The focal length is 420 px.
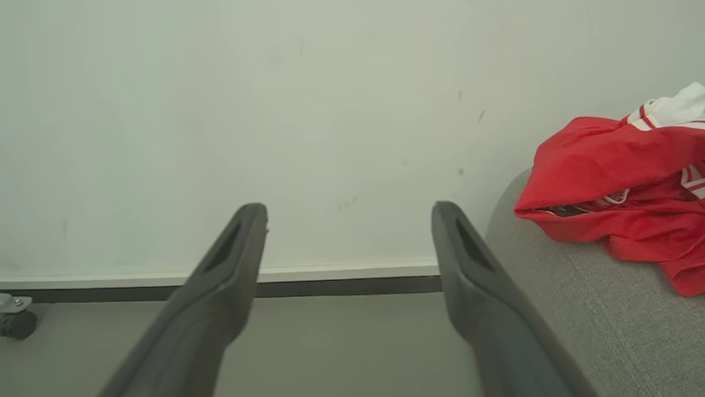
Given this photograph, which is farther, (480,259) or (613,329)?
(613,329)

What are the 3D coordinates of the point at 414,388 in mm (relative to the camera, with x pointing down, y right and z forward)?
(286, 93, 611)

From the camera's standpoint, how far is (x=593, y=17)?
0.53 meters

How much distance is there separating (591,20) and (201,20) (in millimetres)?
538

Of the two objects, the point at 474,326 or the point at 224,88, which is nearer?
the point at 474,326

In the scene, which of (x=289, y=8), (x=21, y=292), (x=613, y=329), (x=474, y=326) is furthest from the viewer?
(x=21, y=292)

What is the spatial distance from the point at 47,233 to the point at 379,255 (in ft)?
2.11

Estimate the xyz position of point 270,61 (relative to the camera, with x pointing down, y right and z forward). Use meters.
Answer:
(-0.200, -0.120, 0.609)

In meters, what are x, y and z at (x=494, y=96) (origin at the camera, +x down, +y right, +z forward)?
(-0.150, 0.208, 0.597)

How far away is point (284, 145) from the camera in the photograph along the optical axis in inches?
26.24

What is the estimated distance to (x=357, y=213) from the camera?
70.9cm

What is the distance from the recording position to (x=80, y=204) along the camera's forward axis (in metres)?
0.76

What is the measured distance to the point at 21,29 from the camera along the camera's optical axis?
2.040 feet

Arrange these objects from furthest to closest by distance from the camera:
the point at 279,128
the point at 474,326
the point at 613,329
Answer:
the point at 279,128, the point at 613,329, the point at 474,326

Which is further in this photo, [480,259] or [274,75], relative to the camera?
[274,75]

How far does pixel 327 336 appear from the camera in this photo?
0.72 m

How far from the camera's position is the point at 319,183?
69.1 centimetres

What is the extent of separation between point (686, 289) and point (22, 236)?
102.8 centimetres

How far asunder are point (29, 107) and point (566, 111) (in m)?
0.85

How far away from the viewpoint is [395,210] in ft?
2.30

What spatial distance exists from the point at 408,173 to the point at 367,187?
0.07 metres

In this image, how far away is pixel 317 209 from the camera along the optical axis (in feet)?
2.34

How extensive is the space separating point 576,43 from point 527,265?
0.34 meters
